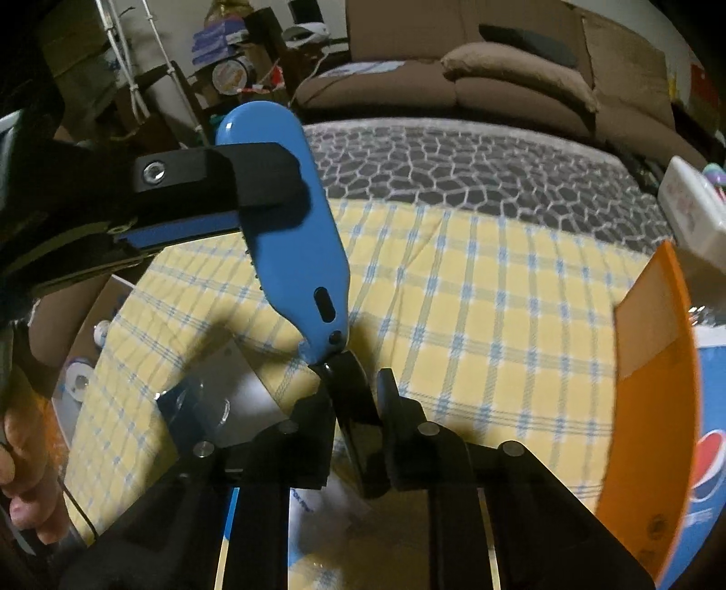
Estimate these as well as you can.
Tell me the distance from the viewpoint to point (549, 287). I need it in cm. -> Roughly 20 cm from the viewpoint.
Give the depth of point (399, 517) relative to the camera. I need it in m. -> I'd say 0.13 m.
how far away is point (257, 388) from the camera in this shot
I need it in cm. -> Maybe 20 cm.
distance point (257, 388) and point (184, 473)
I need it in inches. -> Somewhere around 6 in.
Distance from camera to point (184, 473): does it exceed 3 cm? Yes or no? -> Yes.
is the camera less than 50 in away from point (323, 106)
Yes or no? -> Yes.
